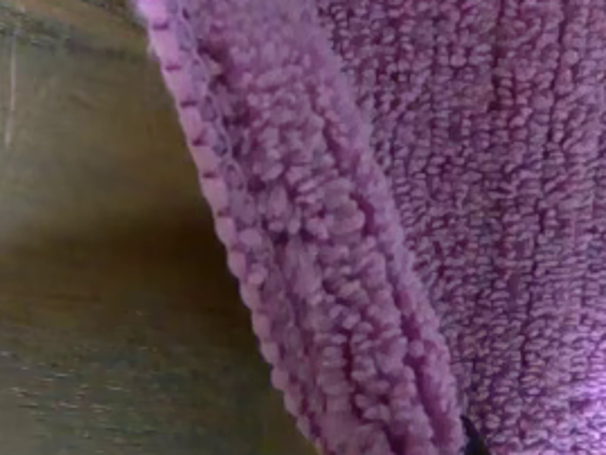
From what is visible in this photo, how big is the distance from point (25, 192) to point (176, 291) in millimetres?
19

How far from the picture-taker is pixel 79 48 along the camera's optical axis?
7.6 centimetres

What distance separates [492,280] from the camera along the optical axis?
0.094m

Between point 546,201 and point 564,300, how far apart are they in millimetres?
15

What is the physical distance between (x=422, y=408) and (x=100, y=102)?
0.152 feet

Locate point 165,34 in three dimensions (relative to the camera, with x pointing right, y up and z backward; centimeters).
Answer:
(-1.3, 1.9, -7.3)

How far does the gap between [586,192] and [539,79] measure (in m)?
0.017

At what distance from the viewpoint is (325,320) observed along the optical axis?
8.1cm

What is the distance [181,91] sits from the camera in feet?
0.246

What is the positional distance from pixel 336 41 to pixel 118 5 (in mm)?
23

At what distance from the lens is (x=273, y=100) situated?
0.078 metres

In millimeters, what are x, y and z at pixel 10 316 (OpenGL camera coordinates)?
(-31, -9, -83)

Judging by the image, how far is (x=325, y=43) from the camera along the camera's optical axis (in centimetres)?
8.1

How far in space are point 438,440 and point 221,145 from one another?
0.038 metres

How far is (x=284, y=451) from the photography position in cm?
9.7

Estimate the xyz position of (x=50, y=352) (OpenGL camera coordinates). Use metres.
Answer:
(-0.027, -0.014, -0.085)

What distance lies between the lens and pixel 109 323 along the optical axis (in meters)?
0.086

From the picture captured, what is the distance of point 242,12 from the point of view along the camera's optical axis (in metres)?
0.076
